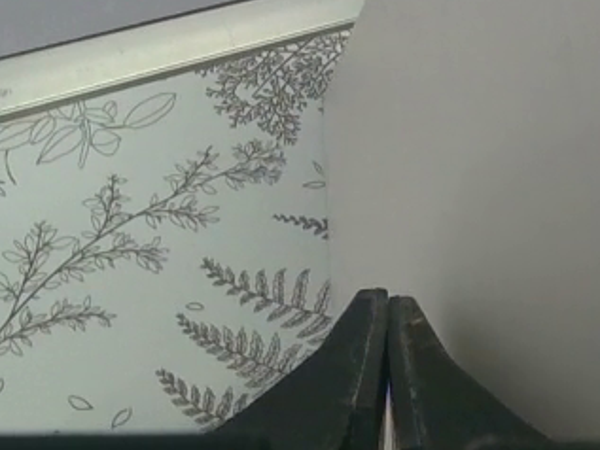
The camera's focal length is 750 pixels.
Need the closer of point (203,329) and point (368,350) to the camera.
A) point (203,329)
B) point (368,350)
B

Checking: how far is point (197,12) from my camera right now?
A) 22.5 inches
B) 44.0 inches
C) 5.9 inches
D) 11.5 inches
D

which is deeper point (405,104) or point (341,231)
A) point (341,231)
B) point (405,104)
A

From the camera, how far is point (52,299)?
A) 1.9 inches
B) 4.1 inches
C) 9.1 inches
C

